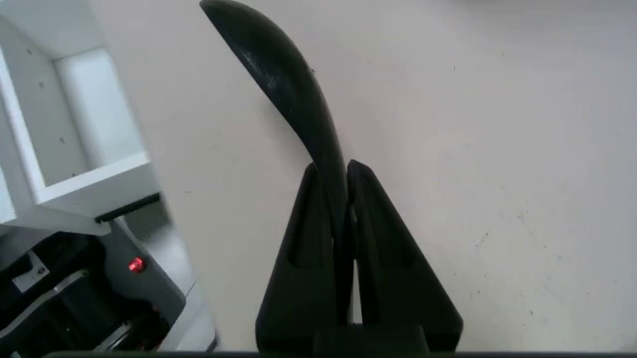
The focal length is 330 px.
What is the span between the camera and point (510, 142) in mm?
183

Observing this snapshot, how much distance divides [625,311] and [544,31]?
0.172 metres

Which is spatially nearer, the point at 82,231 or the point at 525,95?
the point at 525,95

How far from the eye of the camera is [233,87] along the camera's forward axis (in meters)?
0.169

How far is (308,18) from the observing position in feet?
0.607

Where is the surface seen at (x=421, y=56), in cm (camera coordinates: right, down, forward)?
(6.3, -7.3, 18.9)

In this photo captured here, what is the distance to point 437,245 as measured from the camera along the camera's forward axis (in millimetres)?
163

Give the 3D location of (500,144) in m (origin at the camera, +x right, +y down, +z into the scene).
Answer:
(0.105, -0.020, 0.182)

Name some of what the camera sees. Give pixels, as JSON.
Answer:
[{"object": "spoon", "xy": [274, 70]}]

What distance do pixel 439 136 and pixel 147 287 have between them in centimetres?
68.0

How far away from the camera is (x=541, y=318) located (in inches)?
6.36

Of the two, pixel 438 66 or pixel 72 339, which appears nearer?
pixel 438 66

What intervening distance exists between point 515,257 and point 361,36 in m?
0.147

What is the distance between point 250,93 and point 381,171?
3.14 inches

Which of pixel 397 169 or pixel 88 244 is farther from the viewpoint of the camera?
pixel 88 244

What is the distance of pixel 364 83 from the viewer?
180 mm

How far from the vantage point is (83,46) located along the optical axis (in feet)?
1.920

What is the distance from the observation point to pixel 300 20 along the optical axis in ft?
0.604
